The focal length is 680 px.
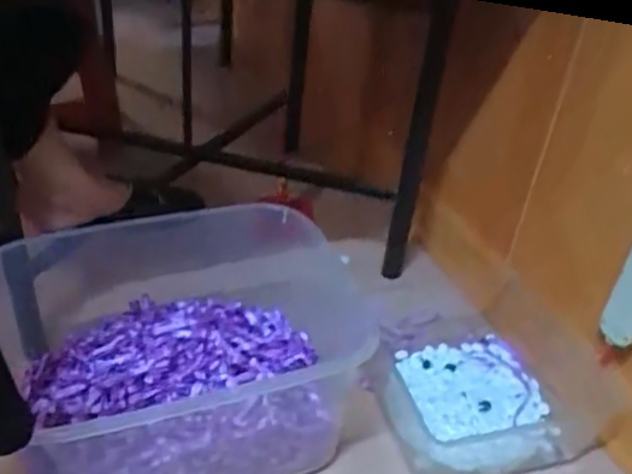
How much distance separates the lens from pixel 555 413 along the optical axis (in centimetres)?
107.8

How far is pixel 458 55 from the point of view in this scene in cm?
102.8

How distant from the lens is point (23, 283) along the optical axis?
1.05 m

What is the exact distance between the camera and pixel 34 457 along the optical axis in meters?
0.85

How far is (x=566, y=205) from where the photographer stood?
1.09 metres

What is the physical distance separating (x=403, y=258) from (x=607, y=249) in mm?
369

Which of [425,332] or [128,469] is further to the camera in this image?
[425,332]

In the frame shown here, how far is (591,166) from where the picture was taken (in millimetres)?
1038

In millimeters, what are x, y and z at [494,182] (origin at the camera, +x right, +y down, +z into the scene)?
(303, -93, 1170)

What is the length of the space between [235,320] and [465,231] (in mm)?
469

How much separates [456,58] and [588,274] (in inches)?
17.10

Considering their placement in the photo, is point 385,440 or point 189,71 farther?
point 189,71

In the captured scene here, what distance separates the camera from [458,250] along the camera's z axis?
1274mm

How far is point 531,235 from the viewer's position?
1.14 m

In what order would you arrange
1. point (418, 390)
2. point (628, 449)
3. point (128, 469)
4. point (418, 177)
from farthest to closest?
point (418, 177)
point (418, 390)
point (628, 449)
point (128, 469)

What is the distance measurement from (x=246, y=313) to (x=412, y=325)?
1.140 ft

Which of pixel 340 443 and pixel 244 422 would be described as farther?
pixel 340 443

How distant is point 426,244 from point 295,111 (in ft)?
1.77

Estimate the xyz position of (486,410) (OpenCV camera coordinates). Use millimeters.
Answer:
(266, 270, 1068)

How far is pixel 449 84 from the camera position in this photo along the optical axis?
3.535ft

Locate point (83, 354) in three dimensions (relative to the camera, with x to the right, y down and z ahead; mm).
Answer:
(-324, 163, 944)

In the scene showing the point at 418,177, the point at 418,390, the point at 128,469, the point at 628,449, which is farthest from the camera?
the point at 418,177

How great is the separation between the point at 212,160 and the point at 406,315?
1.612 feet
